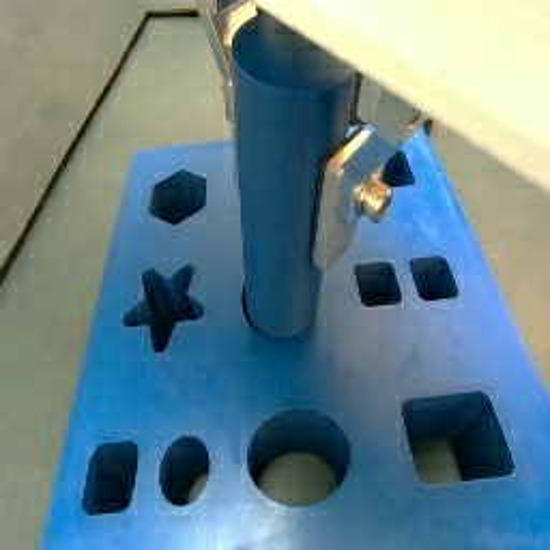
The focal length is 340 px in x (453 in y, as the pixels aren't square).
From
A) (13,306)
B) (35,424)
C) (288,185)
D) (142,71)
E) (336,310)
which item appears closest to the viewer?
(288,185)

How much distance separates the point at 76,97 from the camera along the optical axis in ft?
1.214

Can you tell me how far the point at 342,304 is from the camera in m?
0.184

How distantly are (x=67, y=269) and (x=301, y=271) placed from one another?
21.8 centimetres

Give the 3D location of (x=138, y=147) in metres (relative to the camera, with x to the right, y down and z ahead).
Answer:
(-0.136, -0.103, 0.351)

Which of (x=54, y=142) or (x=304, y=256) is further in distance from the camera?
(x=54, y=142)

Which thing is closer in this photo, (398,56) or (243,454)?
(398,56)

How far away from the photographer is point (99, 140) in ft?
1.184

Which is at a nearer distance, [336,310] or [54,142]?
[336,310]

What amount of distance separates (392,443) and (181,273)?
13.3 centimetres

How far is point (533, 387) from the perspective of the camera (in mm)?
157

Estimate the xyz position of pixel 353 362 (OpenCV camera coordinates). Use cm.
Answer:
(4.2, 3.1, 16.7)

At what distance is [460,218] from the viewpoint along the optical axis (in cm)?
21.0

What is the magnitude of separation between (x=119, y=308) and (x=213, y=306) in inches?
2.16

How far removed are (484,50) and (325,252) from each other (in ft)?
0.260

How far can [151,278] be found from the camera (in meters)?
0.203

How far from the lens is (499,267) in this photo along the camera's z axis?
252 millimetres

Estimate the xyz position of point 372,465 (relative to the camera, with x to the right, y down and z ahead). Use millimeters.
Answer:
(45, 60, 143)

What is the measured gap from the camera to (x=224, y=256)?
0.669 ft

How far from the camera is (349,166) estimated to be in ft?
0.370

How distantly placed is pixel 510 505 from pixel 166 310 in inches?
7.28

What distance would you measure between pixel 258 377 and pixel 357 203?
0.267 feet

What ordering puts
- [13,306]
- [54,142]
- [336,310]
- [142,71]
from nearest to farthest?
[336,310], [13,306], [54,142], [142,71]
